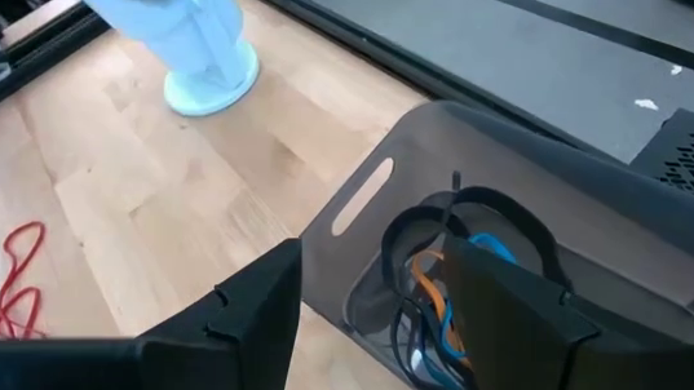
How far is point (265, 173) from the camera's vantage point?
347 millimetres

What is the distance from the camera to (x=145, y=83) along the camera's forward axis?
45.1cm

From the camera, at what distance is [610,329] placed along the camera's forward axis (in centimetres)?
6.3

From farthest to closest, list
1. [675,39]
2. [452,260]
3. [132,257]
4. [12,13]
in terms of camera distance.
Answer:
[12,13] > [675,39] > [132,257] > [452,260]

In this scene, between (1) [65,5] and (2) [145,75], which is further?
(1) [65,5]

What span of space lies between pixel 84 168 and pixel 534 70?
4.681 ft

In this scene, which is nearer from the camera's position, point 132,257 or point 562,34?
point 132,257

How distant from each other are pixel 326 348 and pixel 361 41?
0.873 feet

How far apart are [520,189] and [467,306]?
192mm

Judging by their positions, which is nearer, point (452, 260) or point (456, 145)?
point (452, 260)

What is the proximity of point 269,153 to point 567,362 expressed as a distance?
0.318m

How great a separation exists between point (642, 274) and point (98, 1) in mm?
399

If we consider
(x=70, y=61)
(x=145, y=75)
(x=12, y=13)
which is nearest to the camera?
(x=145, y=75)

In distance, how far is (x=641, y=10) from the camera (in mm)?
1462

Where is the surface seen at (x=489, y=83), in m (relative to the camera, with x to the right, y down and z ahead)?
(0.490, -0.387, 1.448)

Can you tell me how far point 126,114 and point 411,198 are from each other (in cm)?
32.5

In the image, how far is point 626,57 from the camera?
4.503 ft

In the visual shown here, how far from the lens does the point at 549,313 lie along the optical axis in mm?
67

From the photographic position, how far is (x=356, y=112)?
1.181 feet

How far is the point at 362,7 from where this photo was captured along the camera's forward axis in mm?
1846

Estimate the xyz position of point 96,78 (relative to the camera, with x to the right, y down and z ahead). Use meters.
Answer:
(-0.299, -0.139, 0.479)

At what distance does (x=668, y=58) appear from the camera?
1.332m

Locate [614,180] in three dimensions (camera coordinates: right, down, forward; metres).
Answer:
(0.130, -0.007, 0.207)
